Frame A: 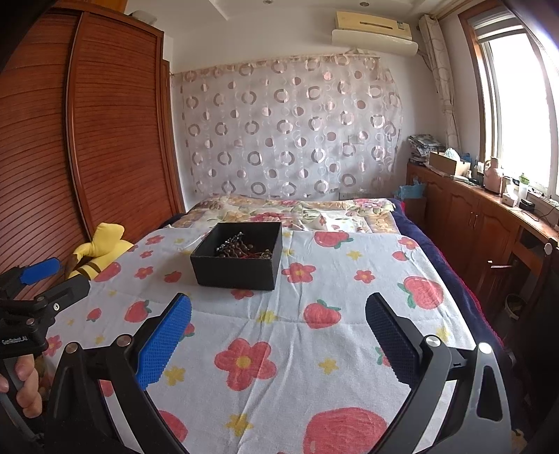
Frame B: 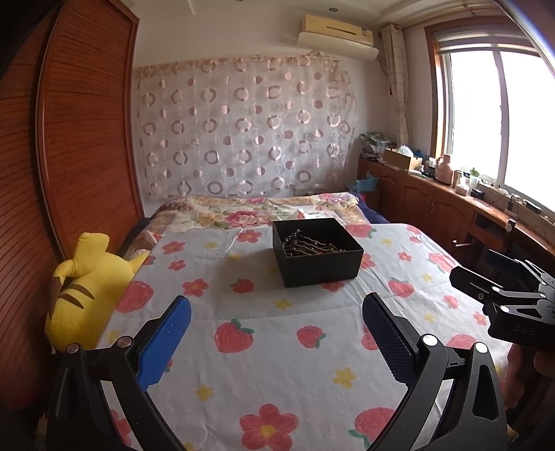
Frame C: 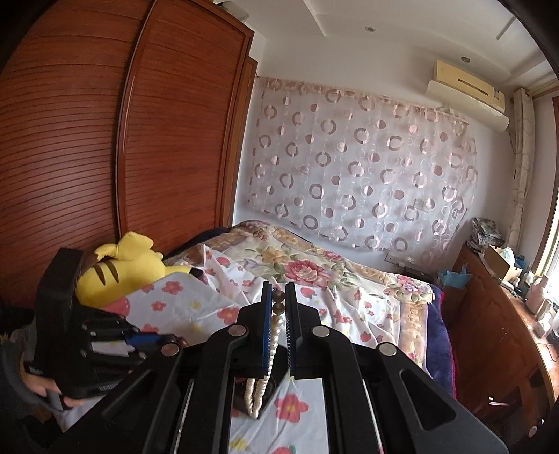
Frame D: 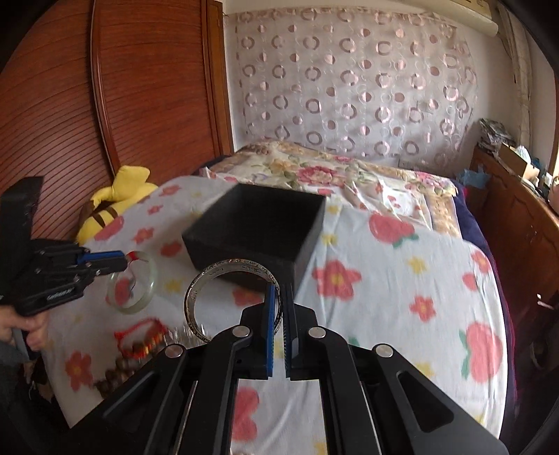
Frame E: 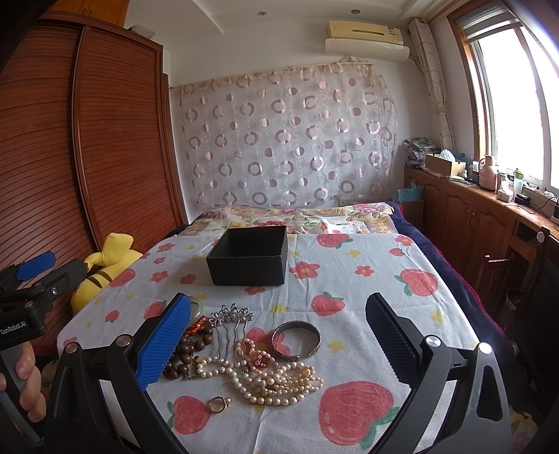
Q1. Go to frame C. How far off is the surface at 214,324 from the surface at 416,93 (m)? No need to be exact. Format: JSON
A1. {"answer_m": 2.2}

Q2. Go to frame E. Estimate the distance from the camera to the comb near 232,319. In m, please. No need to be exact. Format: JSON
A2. {"answer_m": 0.3}

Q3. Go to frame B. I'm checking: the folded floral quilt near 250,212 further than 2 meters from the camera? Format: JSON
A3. {"answer": false}

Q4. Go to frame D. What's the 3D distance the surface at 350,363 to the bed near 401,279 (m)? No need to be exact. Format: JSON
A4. {"answer_m": 0.2}

